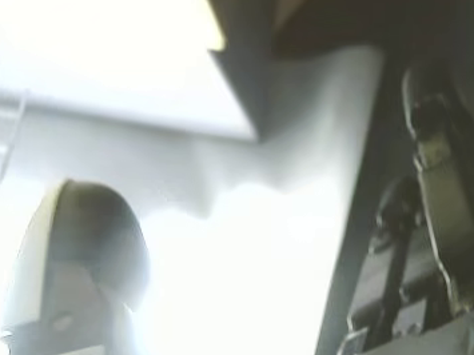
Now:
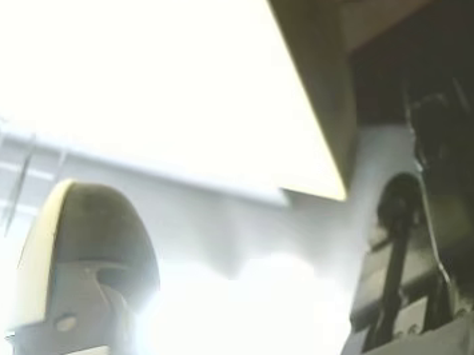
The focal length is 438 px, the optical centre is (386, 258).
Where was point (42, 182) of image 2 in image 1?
[6, 133]
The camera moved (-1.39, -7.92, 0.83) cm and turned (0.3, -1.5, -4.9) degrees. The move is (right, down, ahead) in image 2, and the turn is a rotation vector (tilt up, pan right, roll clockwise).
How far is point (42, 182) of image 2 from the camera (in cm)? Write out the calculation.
Same point in image 1: (6, 133)
Lens distortion: small
With the camera's turn undone = (6, 133) rotated by (-0.3, 1.5, 4.9) degrees = (38, 107)
Parallax in y = 107 - 182 = -75 px
Pixels from centre = 107 - 258 = -151 px
Depth = (focal length · move down - pixels from centre · move ahead) / parallax = (438 · (-7.92) - (-151) · 0.83) / (-75) = (-3468.96 - (-125.33)) / (-75) = -3343.63 / (-75) = 44.6 cm
